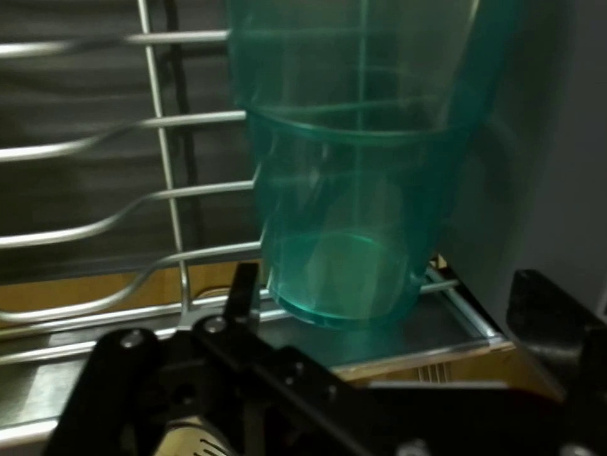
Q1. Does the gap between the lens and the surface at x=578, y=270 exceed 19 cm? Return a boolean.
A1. False

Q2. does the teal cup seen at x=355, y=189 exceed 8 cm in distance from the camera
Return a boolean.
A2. True

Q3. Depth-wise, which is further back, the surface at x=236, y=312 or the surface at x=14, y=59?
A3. The surface at x=14, y=59

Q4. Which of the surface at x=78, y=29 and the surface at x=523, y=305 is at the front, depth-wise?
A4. The surface at x=523, y=305

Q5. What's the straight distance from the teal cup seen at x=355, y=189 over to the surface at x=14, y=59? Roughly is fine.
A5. Around 14 cm

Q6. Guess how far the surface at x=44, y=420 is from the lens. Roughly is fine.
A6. Around 15 cm

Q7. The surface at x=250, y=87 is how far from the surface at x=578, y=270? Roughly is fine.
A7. Around 11 cm

